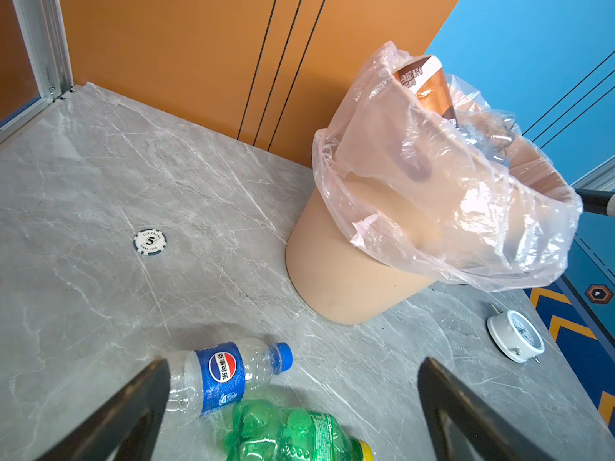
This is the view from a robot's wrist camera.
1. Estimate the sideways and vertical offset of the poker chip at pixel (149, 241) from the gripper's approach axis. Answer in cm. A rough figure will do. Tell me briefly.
Move the gripper 19 cm left and 9 cm down.
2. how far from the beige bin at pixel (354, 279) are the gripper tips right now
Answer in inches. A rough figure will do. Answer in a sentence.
The distance separating the beige bin at pixel (354, 279) from the fingertips is 9 in.
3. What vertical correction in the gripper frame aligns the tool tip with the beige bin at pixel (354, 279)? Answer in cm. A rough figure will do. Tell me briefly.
Move 11 cm down.
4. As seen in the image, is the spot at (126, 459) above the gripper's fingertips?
No.
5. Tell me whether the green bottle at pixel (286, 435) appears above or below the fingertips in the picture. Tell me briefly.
In the picture, the green bottle at pixel (286, 435) is below the fingertips.
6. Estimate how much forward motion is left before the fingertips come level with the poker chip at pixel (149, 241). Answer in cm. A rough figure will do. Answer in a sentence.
In the gripper's forward direction, the gap from the tips to the poker chip at pixel (149, 241) measures 25 cm.
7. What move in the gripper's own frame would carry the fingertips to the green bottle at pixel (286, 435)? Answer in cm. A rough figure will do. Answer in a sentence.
The gripper should go 1 cm left, 17 cm down and 7 cm forward.
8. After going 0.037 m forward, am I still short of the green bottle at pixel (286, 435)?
yes
